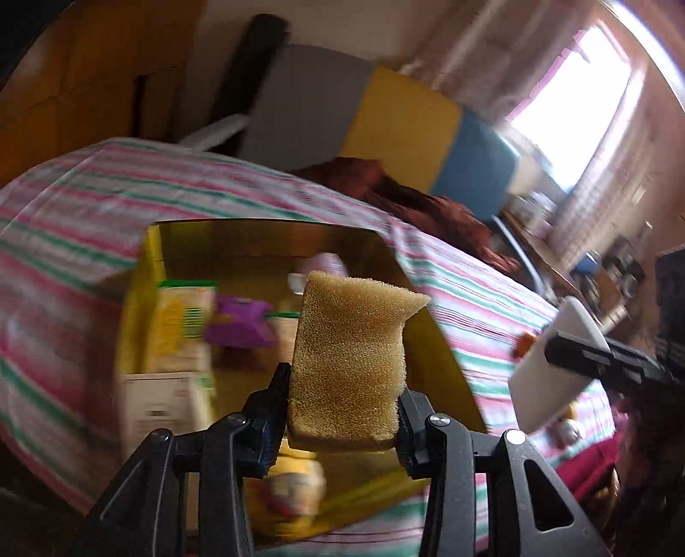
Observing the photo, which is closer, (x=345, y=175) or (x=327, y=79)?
(x=345, y=175)

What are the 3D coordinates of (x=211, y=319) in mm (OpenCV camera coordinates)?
(-104, 17, 202)

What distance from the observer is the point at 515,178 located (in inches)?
46.09

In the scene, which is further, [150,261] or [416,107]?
[416,107]

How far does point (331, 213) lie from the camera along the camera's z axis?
0.426 meters

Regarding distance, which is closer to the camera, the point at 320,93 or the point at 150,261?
the point at 150,261

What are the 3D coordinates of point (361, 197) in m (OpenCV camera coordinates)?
(0.059, -0.240, 0.588)

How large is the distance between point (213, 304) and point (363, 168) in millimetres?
517

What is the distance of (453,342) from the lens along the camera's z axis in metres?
0.329

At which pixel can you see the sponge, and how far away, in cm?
(351, 364), 10.0 cm

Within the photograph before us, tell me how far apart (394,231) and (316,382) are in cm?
42.1

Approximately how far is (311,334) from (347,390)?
0.095ft

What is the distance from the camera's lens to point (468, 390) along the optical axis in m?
0.214

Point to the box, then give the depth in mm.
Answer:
(274, 240), 294 mm

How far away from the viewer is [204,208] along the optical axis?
0.328 meters

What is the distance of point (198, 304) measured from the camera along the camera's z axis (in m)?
0.210

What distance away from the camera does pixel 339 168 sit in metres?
0.576

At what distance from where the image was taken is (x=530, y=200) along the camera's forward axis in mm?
1137
